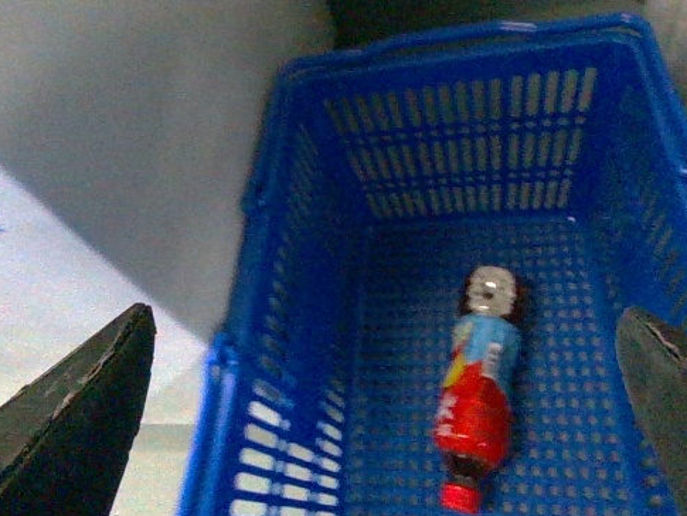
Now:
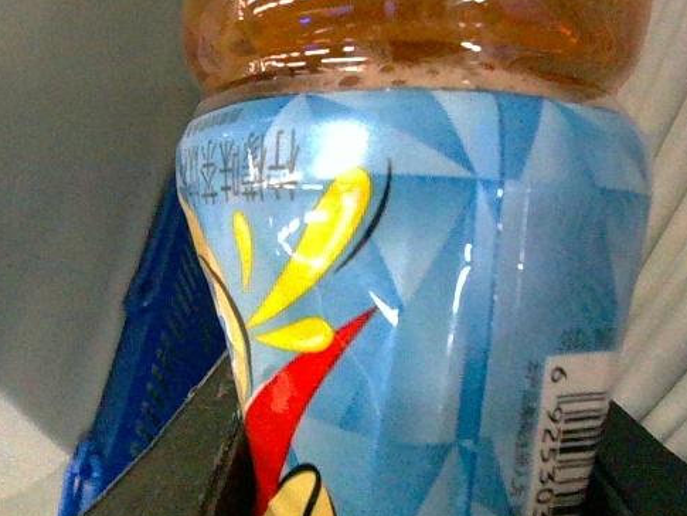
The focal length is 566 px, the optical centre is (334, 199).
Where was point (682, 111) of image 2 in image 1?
out of view
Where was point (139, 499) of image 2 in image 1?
on the gripper
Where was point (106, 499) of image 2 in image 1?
on the gripper
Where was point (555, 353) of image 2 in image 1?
moved
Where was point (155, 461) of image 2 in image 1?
on the gripper
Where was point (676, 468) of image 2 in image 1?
on the gripper
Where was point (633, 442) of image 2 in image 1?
on the gripper
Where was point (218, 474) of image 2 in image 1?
on the gripper
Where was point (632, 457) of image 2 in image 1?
on the gripper
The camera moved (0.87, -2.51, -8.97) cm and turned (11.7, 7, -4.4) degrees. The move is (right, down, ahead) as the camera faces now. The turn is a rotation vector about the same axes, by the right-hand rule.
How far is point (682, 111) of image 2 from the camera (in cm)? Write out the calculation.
Match in image 1: out of view, so can't triangulate
Estimated depth ≈ 35.8 cm
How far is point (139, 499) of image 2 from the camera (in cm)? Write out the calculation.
Match in image 1: it moves with the camera, so can't triangulate
Estimated depth ≈ 6.0 cm
